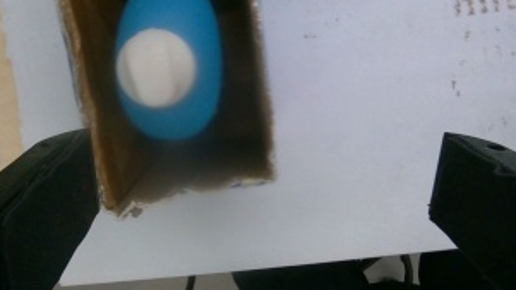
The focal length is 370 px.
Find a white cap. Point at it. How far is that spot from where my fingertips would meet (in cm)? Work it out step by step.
Where the fingertips would meet: pixel (256, 145), depth: about 11.4 cm
White cap: pixel (155, 62), depth: about 14.8 cm
Forward = object depth - fingertip depth = 14.8 - 11.4 = 3.4 cm
Right of the fingertips: about -3.7 cm
Down from the fingertips: about -3.0 cm
Straight-line distance = sqrt(forward^2 + right^2 + down^2) = sqrt(3.4^2 + (-3.7)^2 + (-3.0)^2) = 5.9 cm
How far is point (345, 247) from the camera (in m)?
0.369
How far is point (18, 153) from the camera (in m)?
0.388
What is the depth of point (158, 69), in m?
0.148
